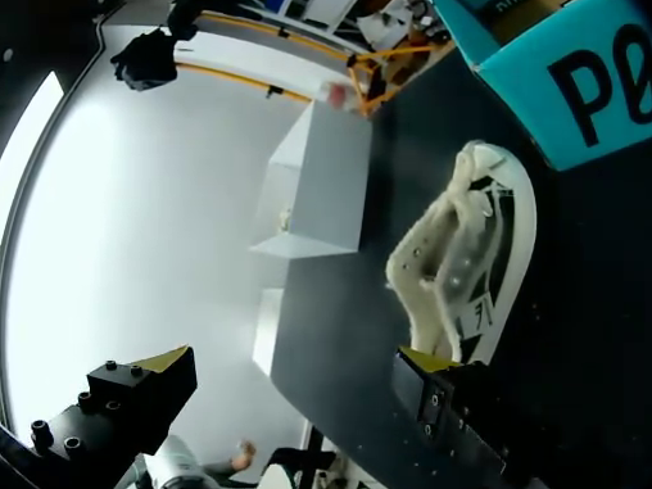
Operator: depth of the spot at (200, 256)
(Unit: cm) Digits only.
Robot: 154.8
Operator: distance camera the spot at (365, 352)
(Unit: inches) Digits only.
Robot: 16.2
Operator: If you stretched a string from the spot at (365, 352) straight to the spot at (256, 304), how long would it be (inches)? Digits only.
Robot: 53.4
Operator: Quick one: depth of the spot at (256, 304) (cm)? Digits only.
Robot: 165.1
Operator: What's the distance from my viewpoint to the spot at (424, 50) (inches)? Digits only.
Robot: 58.0
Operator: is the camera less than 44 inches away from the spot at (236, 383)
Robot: no
